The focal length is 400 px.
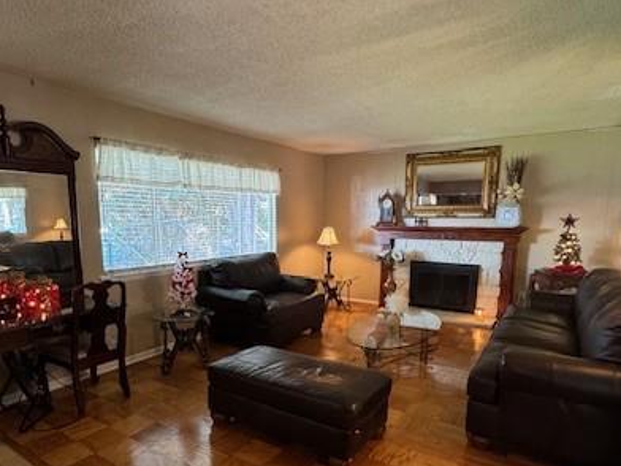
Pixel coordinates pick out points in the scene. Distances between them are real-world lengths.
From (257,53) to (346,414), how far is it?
2.15m

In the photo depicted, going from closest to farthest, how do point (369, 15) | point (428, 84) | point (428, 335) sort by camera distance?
point (369, 15)
point (428, 84)
point (428, 335)

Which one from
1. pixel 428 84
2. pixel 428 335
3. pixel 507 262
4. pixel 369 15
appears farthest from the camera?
pixel 507 262

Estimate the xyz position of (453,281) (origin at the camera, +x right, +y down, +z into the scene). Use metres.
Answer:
(1.89, 0.69, 5.51)

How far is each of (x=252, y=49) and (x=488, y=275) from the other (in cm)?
414

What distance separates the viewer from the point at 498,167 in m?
5.26

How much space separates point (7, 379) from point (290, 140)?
3.97m

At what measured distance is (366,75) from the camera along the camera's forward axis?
9.81 feet

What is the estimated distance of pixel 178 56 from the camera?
2.58 metres

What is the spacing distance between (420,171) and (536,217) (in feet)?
4.96

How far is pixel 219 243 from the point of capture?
15.3ft

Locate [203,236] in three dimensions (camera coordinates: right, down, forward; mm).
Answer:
(-1211, 70, 4445)

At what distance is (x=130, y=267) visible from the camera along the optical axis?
144 inches

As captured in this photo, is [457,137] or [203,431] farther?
[457,137]

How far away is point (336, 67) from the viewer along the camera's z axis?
282 centimetres

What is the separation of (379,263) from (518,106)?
112 inches

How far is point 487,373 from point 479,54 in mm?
1902

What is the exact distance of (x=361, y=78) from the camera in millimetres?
3055

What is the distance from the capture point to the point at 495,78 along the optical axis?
315 centimetres

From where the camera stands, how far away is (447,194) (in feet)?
18.3

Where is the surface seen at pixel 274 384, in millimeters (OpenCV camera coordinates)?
(-209, 875, 2210)

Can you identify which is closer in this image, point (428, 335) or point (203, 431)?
point (203, 431)
